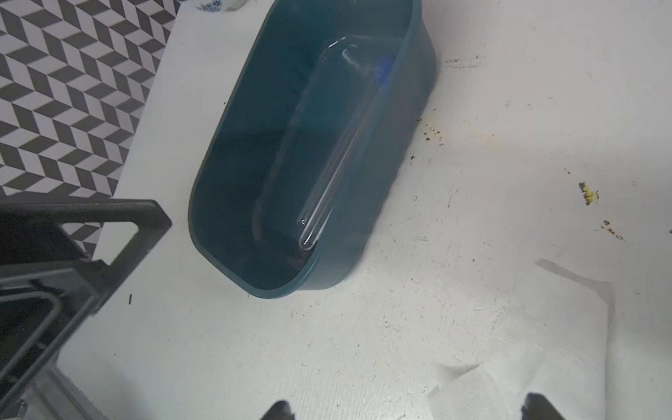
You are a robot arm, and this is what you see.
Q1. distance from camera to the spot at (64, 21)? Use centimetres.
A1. around 52.6 cm

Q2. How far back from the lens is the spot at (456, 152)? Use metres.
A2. around 0.256 m

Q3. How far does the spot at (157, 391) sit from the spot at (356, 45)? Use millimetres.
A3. around 388 mm

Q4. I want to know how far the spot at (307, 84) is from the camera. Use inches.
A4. around 14.4 in

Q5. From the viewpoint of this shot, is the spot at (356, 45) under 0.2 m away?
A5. no

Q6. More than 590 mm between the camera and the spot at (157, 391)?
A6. no

